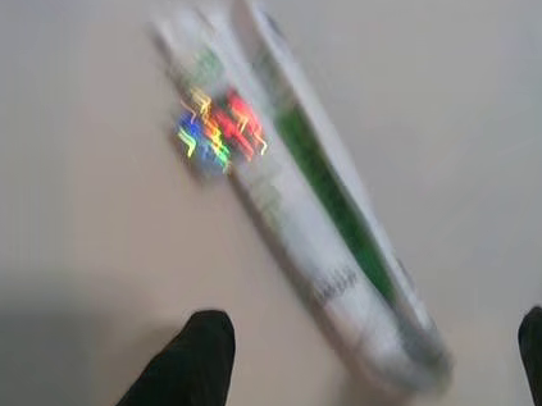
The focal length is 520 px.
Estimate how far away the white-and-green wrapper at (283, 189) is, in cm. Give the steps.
Actual span ≈ 13.5 cm
Edges: (184, 7), (395, 393)
Span in pixels = √((395 − 184)² + (393 − 7)²) = 440 px
Distance from the camera = focal length × actual span ÷ span in pixels = 520 × 13.5 ÷ 440 = 16.0 cm
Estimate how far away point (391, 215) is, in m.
0.155
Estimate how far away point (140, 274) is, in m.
0.139
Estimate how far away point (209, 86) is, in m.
0.157
